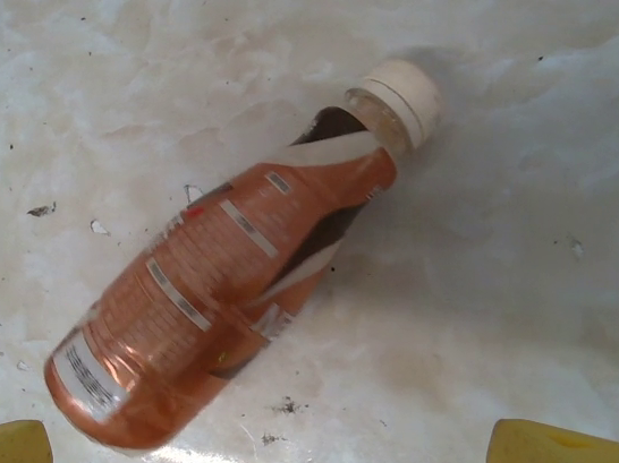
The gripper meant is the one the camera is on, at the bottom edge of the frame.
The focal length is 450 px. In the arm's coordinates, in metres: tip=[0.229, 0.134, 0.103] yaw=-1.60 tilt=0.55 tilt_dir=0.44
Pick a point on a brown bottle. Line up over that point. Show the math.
Brown bottle: pixel (221, 303)
Where the gripper would land: (329, 368)
Offset right in the picture ≈ -0.022 m
Offset up in the picture ≈ 0.028 m
Picture right, in the arm's axes = (cos(yaw), sin(yaw)) = (cos(-1.60), sin(-1.60)) = (-0.029, -1.000)
Picture up, in the arm's axes = (-sin(yaw), cos(yaw)) = (1.000, -0.029)
Move = offset right × picture right + offset up × picture up = -0.022 × (-0.029, -1.000) + 0.028 × (1.000, -0.029) = (0.029, 0.021) m
Target = tip + move = (0.229, 0.134) + (0.029, 0.021) = (0.258, 0.155) m
Distance to move = √(0.029² + 0.021²) = 0.036 m
Lined up before moving (within 0.02 m)? 0.036 ≥ 0.02, so no
